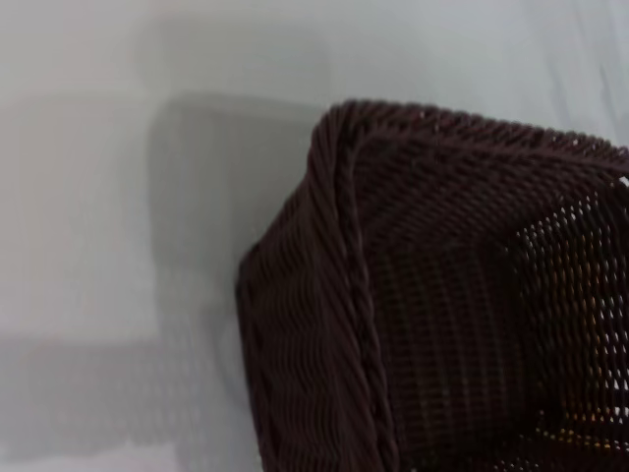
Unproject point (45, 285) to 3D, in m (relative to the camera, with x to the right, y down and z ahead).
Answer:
(-0.108, 0.019, 0.248)

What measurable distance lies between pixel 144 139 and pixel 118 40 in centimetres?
5.0

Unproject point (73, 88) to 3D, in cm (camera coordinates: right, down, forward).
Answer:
(-10.6, -6.8, 27.3)

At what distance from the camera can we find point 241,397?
29.5cm

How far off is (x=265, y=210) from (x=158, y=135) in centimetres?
6.7

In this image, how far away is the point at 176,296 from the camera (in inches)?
11.10

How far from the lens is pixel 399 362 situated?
0.358 meters

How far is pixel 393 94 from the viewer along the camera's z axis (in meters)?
0.392

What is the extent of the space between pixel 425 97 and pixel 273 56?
12.1 centimetres

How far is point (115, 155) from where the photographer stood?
0.277 meters

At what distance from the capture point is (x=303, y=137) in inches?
13.49

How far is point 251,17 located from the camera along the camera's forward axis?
340 millimetres

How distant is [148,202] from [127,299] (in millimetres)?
47

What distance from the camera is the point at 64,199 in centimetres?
26.0

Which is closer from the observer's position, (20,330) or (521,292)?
(20,330)

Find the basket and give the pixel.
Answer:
(343, 296)

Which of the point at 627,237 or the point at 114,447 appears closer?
the point at 114,447

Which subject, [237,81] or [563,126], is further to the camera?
[563,126]
